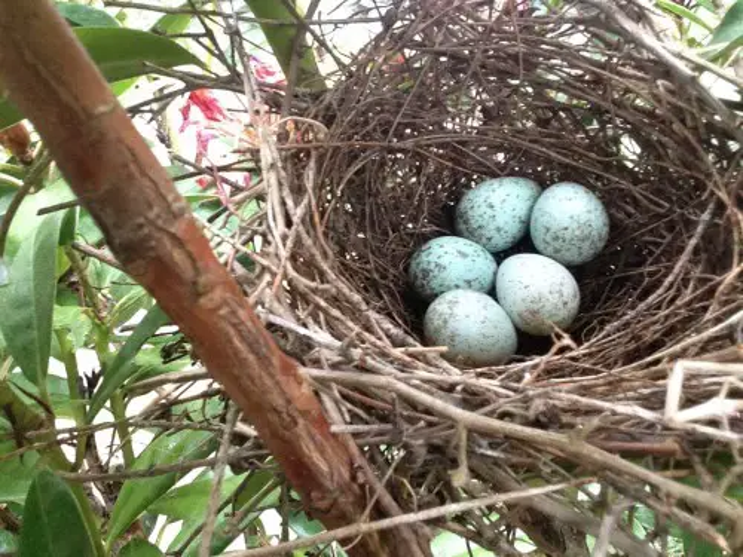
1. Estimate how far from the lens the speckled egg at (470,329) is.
37.1 cm.
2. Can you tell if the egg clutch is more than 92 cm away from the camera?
No.
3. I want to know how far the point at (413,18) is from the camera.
38.3 cm.
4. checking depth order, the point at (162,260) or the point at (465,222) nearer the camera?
The point at (162,260).
